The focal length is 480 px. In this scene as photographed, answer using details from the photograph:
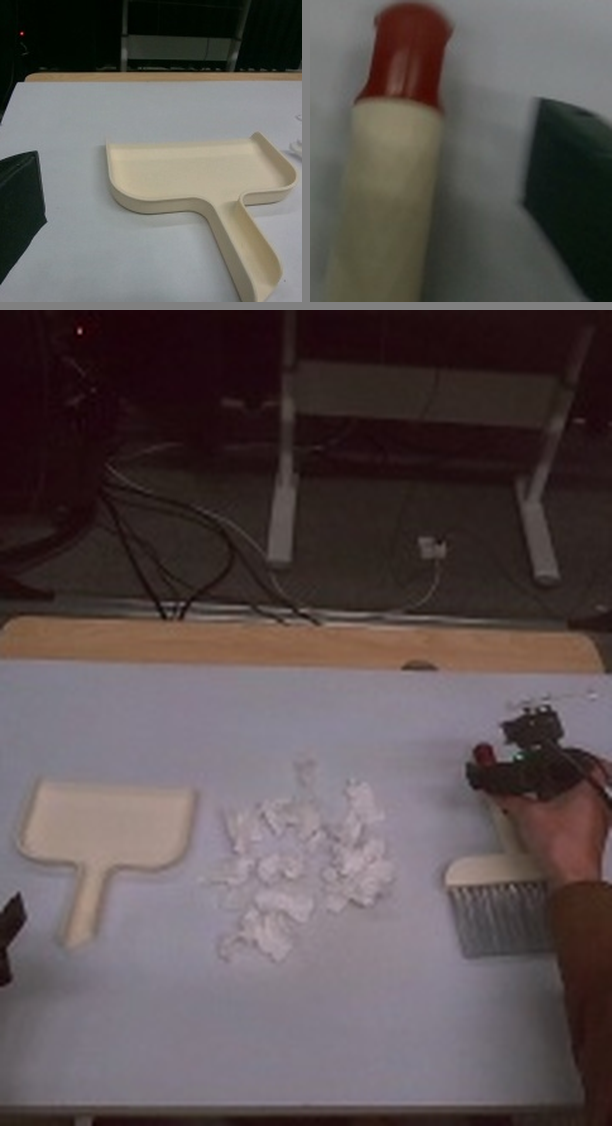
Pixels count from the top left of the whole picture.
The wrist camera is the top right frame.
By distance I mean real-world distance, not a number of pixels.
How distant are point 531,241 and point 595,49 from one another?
0.061 m

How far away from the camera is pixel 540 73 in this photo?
149 millimetres

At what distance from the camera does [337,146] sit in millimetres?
130

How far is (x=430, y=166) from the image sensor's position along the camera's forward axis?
118 mm

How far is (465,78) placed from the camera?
14.3 centimetres

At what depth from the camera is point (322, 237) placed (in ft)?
0.404

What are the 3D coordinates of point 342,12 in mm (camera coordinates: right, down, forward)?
(-36, -43, 141)

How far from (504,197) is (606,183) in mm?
57

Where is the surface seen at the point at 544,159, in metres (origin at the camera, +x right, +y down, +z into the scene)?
(0.015, 0.001, 0.096)

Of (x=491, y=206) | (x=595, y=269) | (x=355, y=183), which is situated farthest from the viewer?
(x=491, y=206)

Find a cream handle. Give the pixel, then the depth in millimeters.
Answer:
(388,217), 111 millimeters

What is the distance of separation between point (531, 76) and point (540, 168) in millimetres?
56

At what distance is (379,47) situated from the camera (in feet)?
0.394

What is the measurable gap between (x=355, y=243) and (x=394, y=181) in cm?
1.7

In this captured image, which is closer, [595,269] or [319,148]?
[595,269]

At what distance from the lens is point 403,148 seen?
0.114 m

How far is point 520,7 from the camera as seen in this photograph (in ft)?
0.503

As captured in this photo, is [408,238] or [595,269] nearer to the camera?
[595,269]
